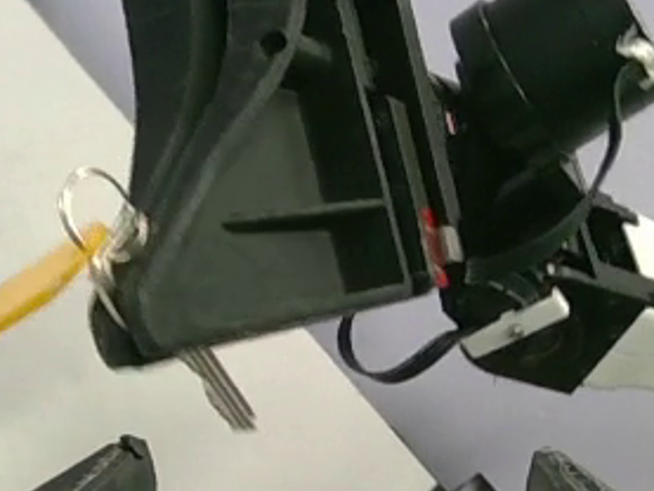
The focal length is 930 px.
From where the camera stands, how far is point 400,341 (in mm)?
891

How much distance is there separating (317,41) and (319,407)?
62.3 cm

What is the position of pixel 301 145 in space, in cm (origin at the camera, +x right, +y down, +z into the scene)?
(-0.6, -2.3, 22.4)

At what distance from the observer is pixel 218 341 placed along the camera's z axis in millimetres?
180

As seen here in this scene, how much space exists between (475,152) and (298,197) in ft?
0.354

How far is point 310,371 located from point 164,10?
0.632 metres

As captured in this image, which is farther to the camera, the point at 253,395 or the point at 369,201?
the point at 253,395

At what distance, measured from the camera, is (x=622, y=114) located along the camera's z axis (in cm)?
29.4

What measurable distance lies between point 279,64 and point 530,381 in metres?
0.185

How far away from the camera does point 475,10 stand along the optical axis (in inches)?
11.72

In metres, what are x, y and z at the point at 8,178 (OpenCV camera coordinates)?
(-0.256, -0.052, 0.769)

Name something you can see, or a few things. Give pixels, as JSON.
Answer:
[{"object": "keyring", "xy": [36, 296]}]

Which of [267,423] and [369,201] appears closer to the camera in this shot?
[369,201]

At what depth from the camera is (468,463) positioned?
0.886 m

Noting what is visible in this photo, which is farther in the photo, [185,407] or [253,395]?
[253,395]

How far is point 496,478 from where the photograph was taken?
0.876m

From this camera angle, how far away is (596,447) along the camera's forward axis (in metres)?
0.821

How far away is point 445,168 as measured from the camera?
0.791 feet
